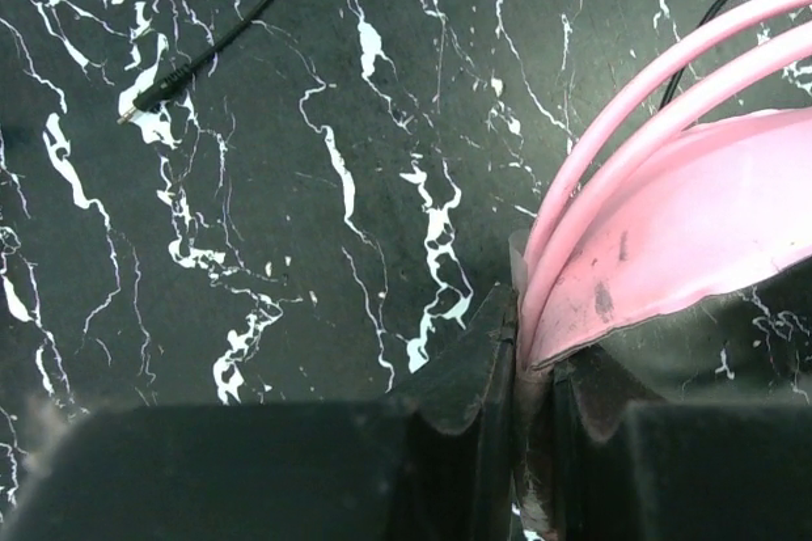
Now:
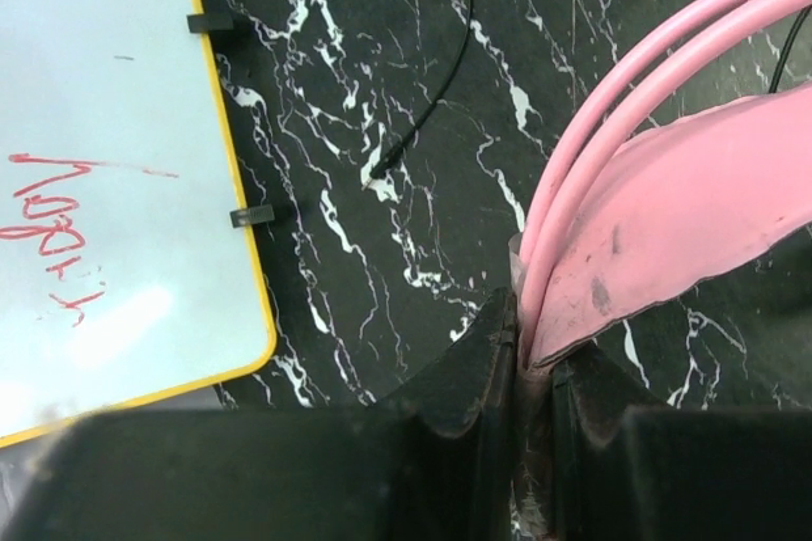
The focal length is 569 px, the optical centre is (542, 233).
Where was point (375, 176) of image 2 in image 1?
[142, 106]
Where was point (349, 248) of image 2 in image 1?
[83, 202]
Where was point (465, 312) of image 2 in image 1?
[255, 307]
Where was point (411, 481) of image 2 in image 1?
on the gripper
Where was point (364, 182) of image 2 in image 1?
[123, 113]
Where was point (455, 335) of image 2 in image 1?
[234, 338]
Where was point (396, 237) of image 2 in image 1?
[163, 196]
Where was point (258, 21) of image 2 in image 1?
out of view
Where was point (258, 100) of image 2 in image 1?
out of view
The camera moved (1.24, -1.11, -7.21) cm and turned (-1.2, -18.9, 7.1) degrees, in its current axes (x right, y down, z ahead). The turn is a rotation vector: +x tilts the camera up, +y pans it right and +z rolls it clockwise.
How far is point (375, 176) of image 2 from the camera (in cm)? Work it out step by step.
In image 1: (142, 106)
Lens distortion: small
With the camera's turn undone = (142, 106) rotated by (1.2, 18.9, -7.1) degrees = (365, 146)
Disparity in y = 146 - 176 = -30 px
Pixels from centre = 146 - 233 = -87 px
Depth = (focal length * move down - pixels from centre * move ahead) / disparity = (569 * (-1.11) - (-87) * (-7.21)) / (-30) = (-631.59 - 627.27) / (-30) = -1258.86 / (-30) = 42.0 cm
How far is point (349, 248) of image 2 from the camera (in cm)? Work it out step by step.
In image 1: (83, 202)
Lens distortion: too large to triangulate
Depth by eye ~ 43.8 cm
